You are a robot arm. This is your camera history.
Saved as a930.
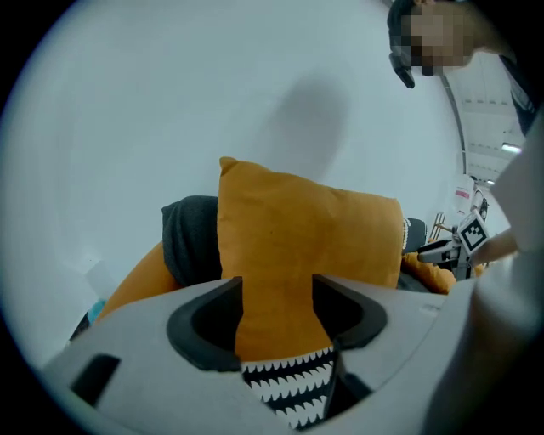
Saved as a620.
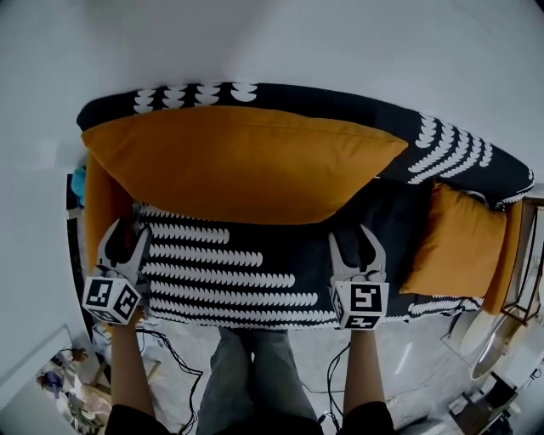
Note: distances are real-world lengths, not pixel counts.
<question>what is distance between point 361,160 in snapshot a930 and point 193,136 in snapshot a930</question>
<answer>50.7 cm</answer>
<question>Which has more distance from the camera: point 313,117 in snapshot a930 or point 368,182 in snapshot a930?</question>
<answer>point 368,182 in snapshot a930</answer>
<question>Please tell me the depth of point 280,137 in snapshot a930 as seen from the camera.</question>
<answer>29.8 cm</answer>
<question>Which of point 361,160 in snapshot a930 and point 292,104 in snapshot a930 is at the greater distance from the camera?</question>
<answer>point 361,160 in snapshot a930</answer>
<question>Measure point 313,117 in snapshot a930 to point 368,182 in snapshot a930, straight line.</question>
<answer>31.2 cm</answer>
